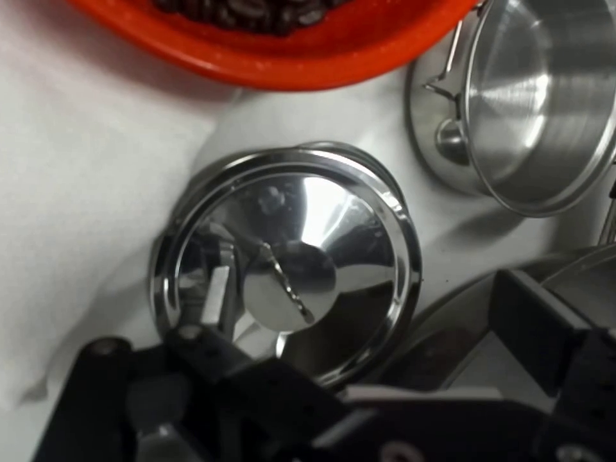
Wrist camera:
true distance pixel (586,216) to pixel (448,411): 21.9 centimetres
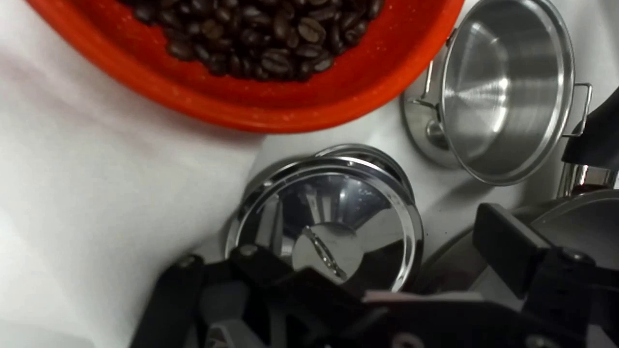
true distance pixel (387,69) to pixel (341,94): 2.2 centimetres
